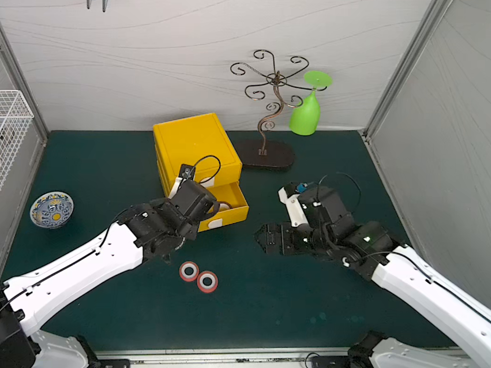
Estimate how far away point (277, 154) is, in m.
1.161
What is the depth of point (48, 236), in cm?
96.9
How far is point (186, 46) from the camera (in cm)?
100.9
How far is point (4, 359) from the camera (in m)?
0.393
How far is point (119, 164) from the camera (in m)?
1.179
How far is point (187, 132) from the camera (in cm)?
93.8
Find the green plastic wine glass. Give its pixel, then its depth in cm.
(305, 113), 96.6 cm
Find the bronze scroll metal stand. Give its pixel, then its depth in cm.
(260, 152), 115.4 cm
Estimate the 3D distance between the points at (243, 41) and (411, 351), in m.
0.831
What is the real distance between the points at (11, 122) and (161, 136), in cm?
35.9
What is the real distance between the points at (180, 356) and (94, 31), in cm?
87.3
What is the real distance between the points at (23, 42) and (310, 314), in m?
1.075
